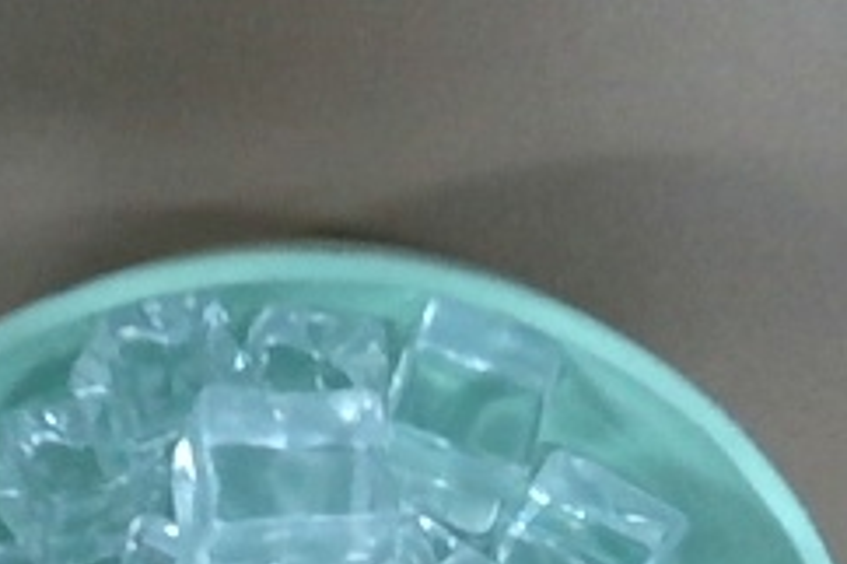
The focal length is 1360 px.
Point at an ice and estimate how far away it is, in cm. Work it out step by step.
Location: (477, 373)
Opposite edges: (391, 396), (535, 440)
Apparent size = sqrt((535 - 391)**2 + (440 - 396)**2) = 151 px
Physical size ~ 2.0 cm
Depth = focal length * physical size / apparent size = 1360 * 2.0 / 151 = 18.0 cm
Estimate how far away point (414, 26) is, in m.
0.19
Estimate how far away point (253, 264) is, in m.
0.14
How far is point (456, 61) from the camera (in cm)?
19.1
